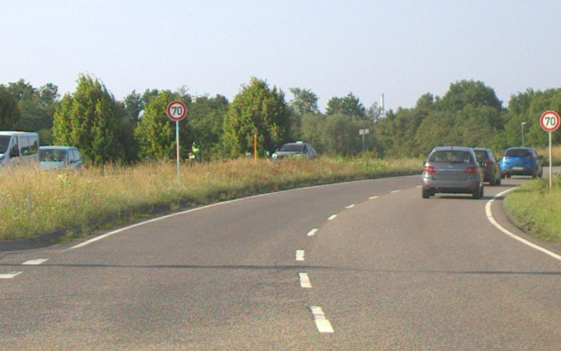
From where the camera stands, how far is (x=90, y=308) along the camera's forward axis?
20.7 metres

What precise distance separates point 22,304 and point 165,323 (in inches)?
95.6

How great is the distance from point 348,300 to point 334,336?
4.18 metres

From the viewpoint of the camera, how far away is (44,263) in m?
28.6

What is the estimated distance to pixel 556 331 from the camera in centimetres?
1889

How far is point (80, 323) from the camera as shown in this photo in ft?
62.4

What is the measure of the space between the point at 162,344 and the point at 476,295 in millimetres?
6892

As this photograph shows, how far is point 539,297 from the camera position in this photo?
76.0 ft

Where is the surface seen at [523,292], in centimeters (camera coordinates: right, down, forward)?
(268, 128, 2426)

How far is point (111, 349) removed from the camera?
16.5 m

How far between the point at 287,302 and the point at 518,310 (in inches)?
91.1

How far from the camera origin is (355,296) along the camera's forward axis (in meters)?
23.0

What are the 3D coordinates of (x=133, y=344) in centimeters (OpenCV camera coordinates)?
(-114, 131, 1693)

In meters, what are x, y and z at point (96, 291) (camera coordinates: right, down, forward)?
(-1.96, 1.23, 23.18)

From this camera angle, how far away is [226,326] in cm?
1898

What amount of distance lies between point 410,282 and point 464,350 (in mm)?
8405

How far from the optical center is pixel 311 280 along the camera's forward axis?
25.4 meters

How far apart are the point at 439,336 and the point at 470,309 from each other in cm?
312
